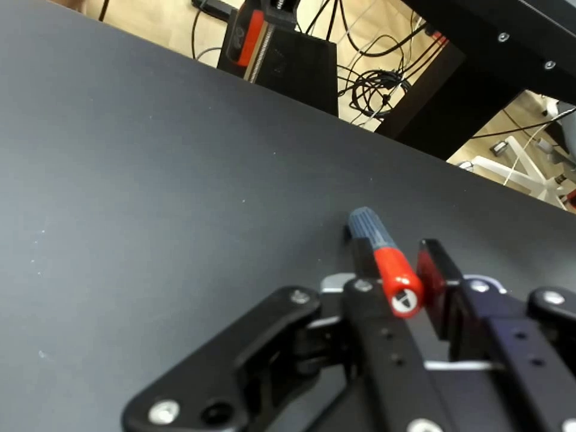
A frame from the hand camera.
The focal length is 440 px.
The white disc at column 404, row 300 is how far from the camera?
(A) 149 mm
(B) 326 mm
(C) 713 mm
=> (A)
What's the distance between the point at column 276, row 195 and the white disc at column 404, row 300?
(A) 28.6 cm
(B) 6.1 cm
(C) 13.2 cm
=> (C)
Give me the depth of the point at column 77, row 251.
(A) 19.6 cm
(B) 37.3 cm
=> (A)
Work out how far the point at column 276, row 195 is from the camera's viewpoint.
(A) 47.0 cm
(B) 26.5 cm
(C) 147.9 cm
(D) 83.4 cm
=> (B)
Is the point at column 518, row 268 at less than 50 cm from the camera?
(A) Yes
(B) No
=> (A)
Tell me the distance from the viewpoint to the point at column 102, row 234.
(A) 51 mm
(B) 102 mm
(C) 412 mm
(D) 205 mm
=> (D)
